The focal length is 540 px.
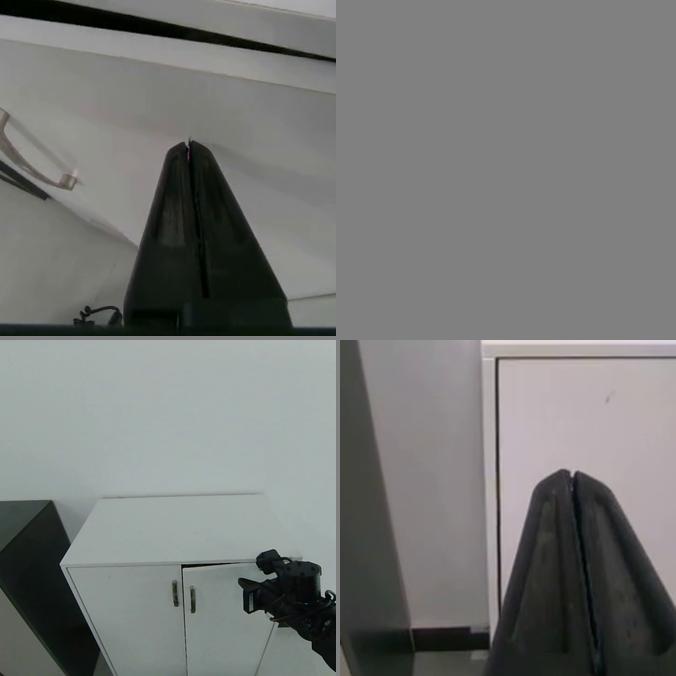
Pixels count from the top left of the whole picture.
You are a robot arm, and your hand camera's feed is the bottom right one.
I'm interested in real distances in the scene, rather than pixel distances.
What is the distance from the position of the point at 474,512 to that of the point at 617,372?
57.7cm

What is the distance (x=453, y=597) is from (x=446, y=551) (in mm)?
142

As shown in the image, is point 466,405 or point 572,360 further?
point 466,405

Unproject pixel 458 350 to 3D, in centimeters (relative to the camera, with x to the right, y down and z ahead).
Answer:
(-7.2, -22.9, 80.4)

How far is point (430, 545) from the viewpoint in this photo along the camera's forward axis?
106.6 cm

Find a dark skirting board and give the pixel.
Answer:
(445,638)

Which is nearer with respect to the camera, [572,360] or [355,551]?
[572,360]

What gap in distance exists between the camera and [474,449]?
92.1 cm

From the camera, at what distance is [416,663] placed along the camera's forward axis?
1.266m

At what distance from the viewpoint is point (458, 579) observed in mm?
1134

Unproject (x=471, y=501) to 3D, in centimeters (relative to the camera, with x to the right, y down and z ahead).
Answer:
(-6.6, -1.2, 99.1)

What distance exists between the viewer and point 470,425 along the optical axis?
0.889 m

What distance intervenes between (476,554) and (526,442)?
23.56 inches

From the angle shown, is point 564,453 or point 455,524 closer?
point 564,453

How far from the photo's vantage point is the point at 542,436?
50.9cm

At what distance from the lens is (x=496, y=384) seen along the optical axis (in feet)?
1.543

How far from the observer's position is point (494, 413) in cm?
48.8

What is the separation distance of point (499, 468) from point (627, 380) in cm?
14.6
